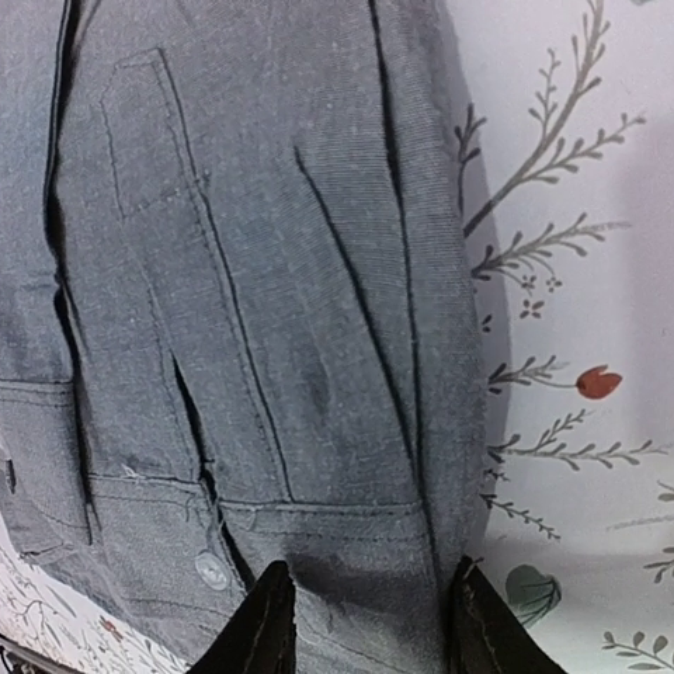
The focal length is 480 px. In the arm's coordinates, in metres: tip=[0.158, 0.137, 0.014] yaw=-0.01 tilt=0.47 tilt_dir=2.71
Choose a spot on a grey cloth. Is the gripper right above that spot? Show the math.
Grey cloth: at (194, 214)
Where the gripper would land: (369, 579)
Error right in the image ≈ -0.035 m
Error up in the image ≈ 0.076 m
Image right, in the arm's axes = (cos(yaw), sin(yaw)) = (cos(-0.01), sin(-0.01)) = (1.000, -0.010)
Image up, in the arm's axes = (-sin(yaw), cos(yaw)) = (0.010, 1.000)
Move = error right * image right + error up * image up = -0.035 * (1.000, -0.010) + 0.076 * (0.010, 1.000) = (-0.034, 0.076) m
Goal = tip + move = (0.158, 0.137) + (-0.034, 0.076) = (0.124, 0.213) m
Distance to move = sqrt((-0.034)^2 + 0.076^2) = 0.083 m
Lined up (within 0.02 m)? 0.083 >= 0.02, so no
